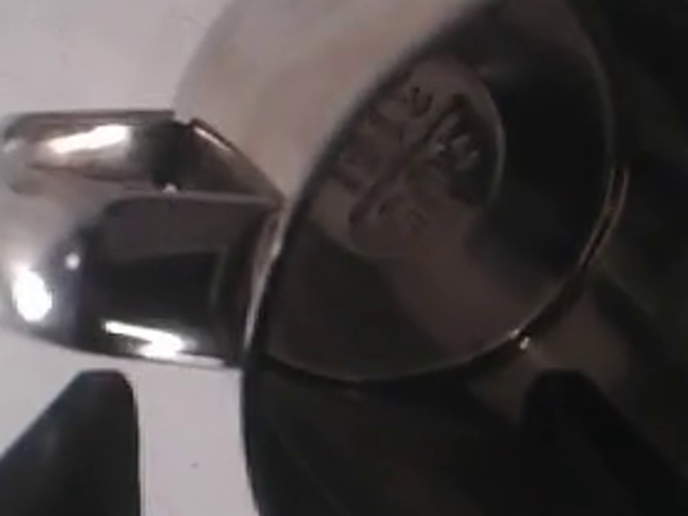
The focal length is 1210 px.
[request] Less than 40 centimeters between the lens and pixel (684, 228)? Yes or no?
[reply] Yes.
[request] Of the two, pixel (654, 181) and pixel (228, 462), which is closest to the camera?
[reply] Pixel (654, 181).
[request] Distance, pixel (102, 480) to pixel (228, 462)? [centimetres] A rough figure will do.
[reply] 11 centimeters.
